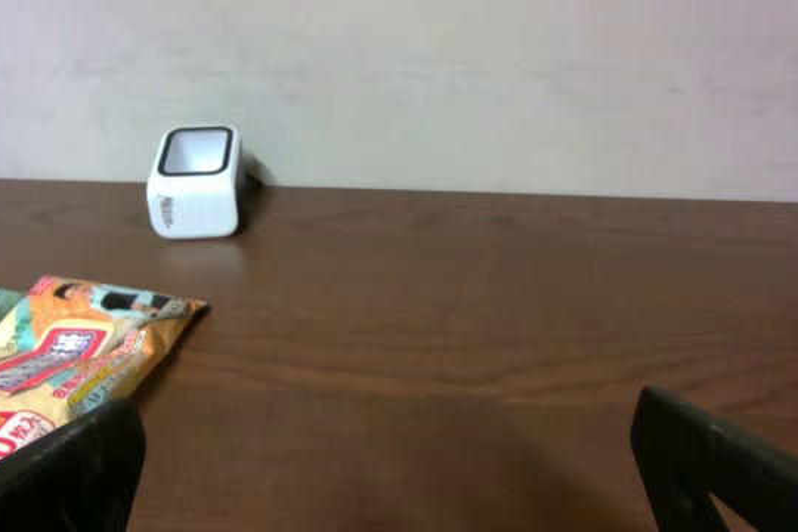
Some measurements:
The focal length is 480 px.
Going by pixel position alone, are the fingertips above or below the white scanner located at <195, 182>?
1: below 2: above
1

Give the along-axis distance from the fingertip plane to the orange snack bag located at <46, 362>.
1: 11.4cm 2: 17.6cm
2

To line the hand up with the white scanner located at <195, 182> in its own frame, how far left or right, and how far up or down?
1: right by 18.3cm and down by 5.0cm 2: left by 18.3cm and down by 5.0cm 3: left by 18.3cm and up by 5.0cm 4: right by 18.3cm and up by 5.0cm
2

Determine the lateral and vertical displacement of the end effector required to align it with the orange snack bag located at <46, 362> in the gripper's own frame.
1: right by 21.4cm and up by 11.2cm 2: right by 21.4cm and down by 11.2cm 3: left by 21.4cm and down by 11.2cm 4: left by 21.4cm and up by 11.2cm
3

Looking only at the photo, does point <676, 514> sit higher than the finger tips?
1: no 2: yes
1

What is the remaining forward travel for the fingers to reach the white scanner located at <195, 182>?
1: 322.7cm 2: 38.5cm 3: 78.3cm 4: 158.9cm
2

